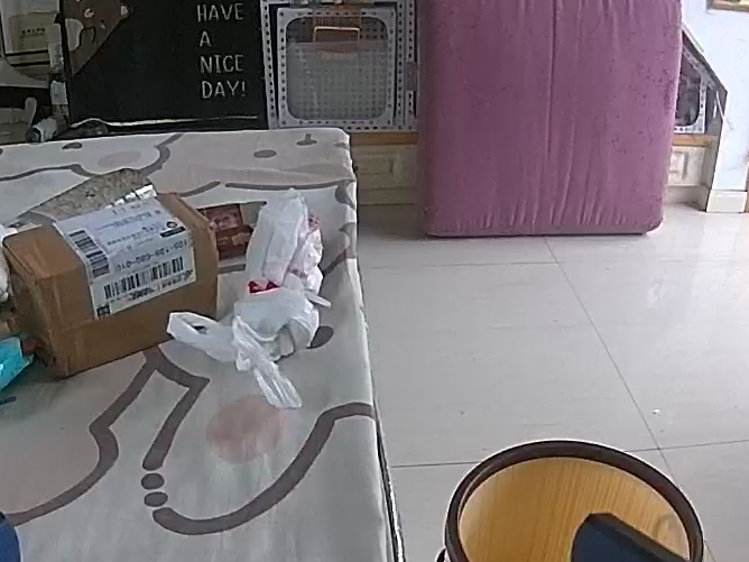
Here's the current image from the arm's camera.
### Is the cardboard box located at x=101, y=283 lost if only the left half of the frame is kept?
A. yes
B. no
B

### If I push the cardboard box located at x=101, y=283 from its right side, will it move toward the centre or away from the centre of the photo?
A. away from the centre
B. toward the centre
A

